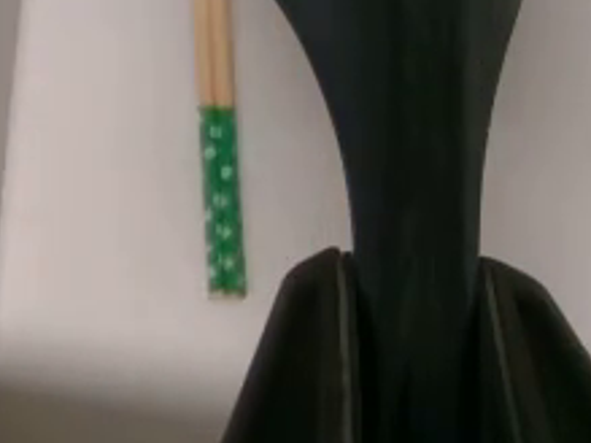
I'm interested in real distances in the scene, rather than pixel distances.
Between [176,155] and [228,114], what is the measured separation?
0.027m

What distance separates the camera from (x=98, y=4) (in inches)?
14.57

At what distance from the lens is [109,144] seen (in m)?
0.370

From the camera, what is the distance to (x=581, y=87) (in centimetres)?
33.3

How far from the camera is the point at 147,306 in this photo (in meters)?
0.367

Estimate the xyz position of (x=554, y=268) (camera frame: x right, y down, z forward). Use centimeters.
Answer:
(10.0, 1.8, 33.3)

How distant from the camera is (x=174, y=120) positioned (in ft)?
1.203

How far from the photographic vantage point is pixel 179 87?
0.366m

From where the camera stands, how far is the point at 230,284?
0.358 m

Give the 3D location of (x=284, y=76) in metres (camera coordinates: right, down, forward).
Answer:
(-0.004, -0.057, 0.359)

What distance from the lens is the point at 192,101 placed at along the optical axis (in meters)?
0.365

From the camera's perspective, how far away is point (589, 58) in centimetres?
33.3

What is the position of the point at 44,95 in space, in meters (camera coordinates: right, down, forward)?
(-0.102, -0.050, 0.373)
